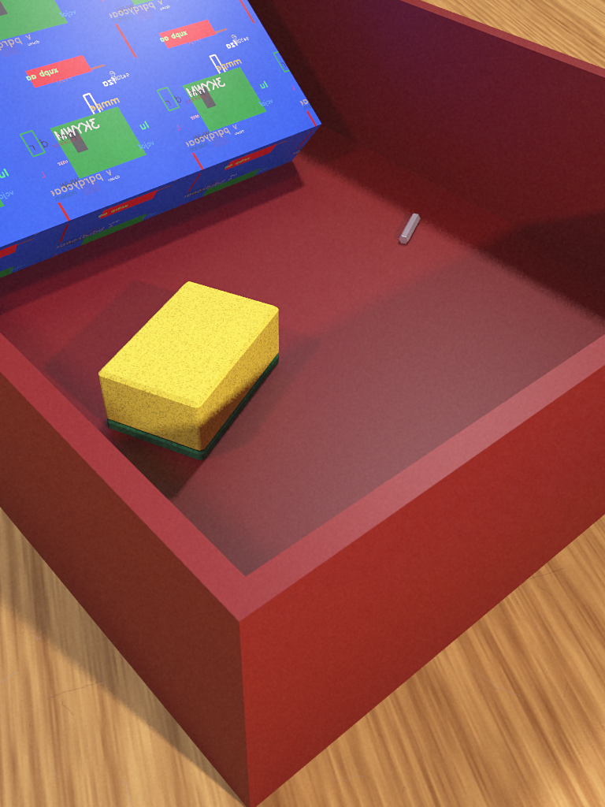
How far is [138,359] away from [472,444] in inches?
8.23

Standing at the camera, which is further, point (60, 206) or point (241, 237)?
point (241, 237)

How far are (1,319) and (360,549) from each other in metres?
0.34

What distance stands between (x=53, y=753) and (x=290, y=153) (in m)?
0.46

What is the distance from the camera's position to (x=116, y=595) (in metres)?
0.34

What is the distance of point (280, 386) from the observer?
501mm

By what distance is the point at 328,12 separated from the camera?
67.6 cm

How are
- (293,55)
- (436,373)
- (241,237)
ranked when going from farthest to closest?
1. (293,55)
2. (241,237)
3. (436,373)

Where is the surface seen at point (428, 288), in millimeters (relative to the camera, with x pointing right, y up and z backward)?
(79, 72, -572)

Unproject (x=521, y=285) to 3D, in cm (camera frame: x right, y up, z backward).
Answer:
(13.8, 7.4, -57.5)

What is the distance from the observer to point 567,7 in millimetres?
956

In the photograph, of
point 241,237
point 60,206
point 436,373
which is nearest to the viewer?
point 436,373

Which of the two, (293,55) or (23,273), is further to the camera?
(293,55)

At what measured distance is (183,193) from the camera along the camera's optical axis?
2.034 ft

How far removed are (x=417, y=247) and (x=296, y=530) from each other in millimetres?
256

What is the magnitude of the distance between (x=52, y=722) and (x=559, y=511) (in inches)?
8.86

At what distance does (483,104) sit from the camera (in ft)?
1.98

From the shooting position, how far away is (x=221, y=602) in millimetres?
256

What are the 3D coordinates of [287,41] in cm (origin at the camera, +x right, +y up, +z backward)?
(-1.2, 28.8, -72.5)

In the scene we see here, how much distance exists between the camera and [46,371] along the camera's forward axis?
0.51 m

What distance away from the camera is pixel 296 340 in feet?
1.74

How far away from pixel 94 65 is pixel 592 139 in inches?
12.42

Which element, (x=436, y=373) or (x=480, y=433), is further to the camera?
(x=436, y=373)
